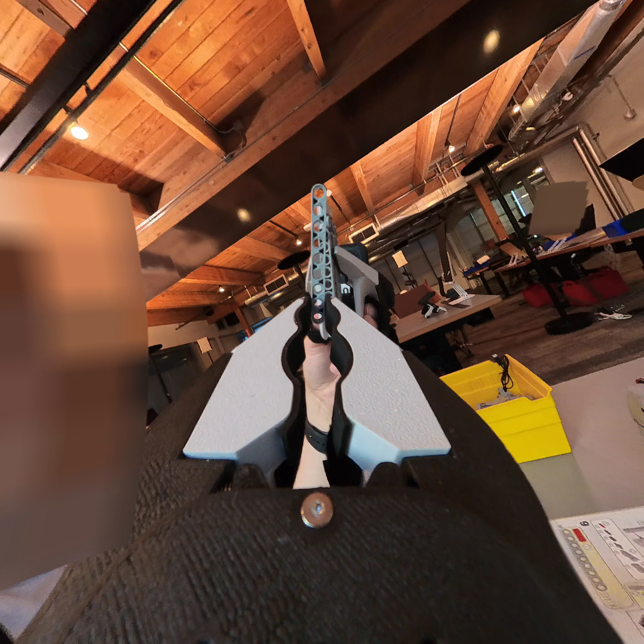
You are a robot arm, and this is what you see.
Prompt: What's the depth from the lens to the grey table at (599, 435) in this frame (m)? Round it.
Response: 0.40 m

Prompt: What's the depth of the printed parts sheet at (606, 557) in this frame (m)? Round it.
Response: 0.26 m

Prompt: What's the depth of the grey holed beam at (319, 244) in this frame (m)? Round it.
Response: 0.15 m

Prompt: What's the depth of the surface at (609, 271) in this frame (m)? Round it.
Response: 2.89 m

